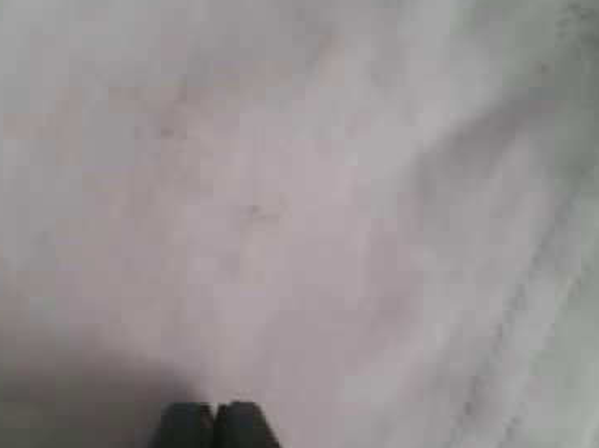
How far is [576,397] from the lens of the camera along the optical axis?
0.14m

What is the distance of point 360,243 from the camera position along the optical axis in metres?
0.13

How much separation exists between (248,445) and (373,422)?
0.04m

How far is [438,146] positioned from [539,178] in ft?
0.06

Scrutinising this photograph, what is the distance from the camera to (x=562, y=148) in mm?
138

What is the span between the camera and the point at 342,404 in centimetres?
12.8

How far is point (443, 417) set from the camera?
13.6 cm

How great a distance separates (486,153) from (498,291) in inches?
0.90

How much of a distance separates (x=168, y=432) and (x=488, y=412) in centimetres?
6.0

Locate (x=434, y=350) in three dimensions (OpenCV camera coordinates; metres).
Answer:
(0.022, 0.020, 0.134)

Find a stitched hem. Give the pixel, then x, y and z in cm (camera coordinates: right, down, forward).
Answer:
[542, 337], at (4.0, 1.9, 13.9)

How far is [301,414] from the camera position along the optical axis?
0.414ft

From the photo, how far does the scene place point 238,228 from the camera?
120 mm

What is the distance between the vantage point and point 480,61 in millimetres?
132

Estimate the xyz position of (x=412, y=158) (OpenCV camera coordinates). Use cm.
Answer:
(1.7, -1.0, 12.9)
